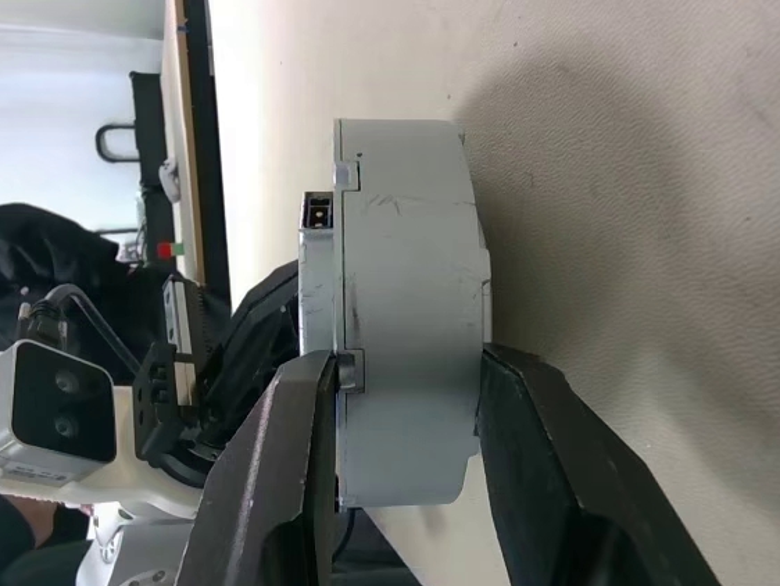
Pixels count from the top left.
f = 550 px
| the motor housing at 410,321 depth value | 9 cm |
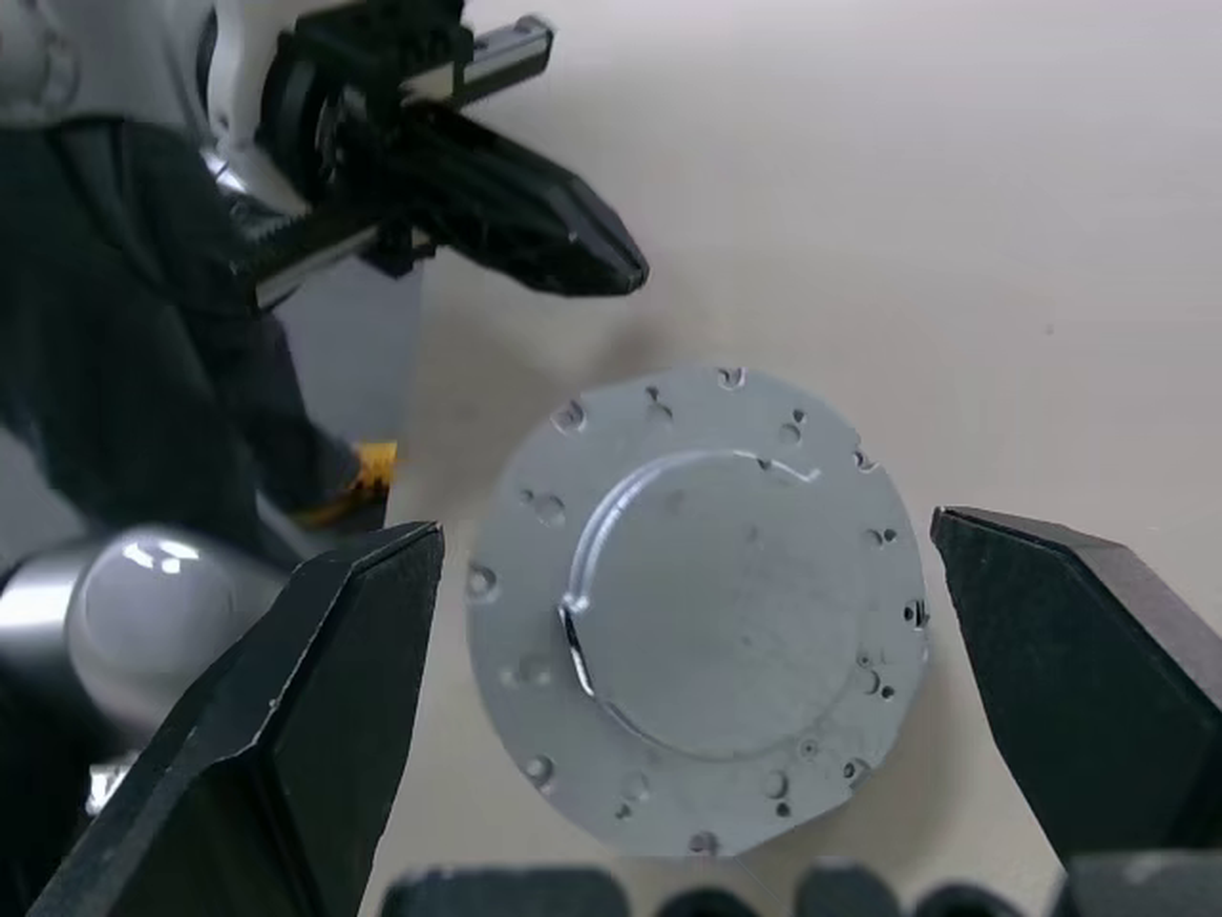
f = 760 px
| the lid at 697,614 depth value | 12 cm |
